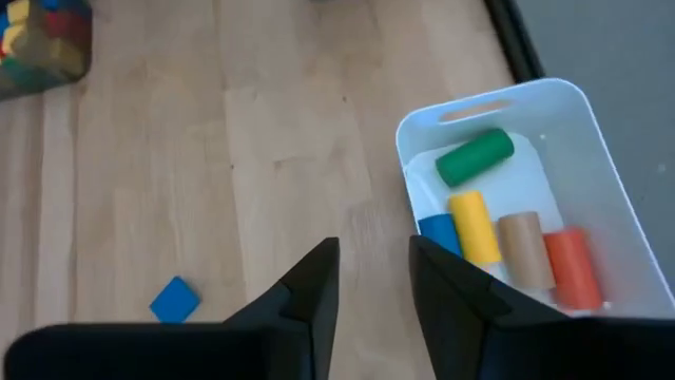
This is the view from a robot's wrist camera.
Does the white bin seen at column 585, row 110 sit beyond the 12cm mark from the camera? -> yes
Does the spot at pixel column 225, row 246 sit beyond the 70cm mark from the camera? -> no
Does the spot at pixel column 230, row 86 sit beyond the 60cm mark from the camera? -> no
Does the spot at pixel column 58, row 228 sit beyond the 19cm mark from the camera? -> yes
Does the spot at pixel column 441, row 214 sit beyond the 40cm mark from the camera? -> no
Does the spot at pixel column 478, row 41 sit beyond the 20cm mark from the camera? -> yes
